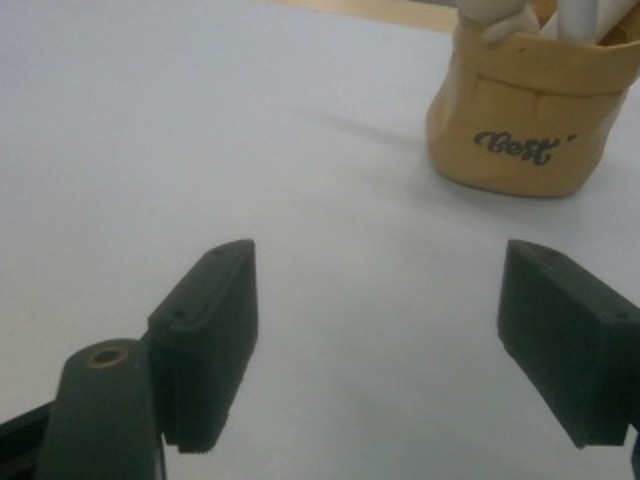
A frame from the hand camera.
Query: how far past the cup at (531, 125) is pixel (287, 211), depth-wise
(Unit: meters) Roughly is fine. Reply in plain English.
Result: Taking the cup at (531, 125) as the reference, pixel (287, 211) is farther away by 0.04 meters.
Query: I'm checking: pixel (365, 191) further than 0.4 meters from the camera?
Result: No.
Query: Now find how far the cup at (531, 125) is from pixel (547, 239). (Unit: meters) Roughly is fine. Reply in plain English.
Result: Measured point to point, pixel (547, 239) and the cup at (531, 125) are 0.05 meters apart.
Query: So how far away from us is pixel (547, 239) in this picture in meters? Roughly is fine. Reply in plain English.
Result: In this image, the depth of pixel (547, 239) is roughly 0.19 meters.
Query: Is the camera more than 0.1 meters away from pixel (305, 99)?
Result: Yes.
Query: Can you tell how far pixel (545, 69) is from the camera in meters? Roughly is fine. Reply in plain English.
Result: Seen from the camera, pixel (545, 69) lies at a depth of 0.16 meters.
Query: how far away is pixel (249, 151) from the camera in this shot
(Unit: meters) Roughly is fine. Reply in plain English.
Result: The image puts pixel (249, 151) at a depth of 0.25 meters.
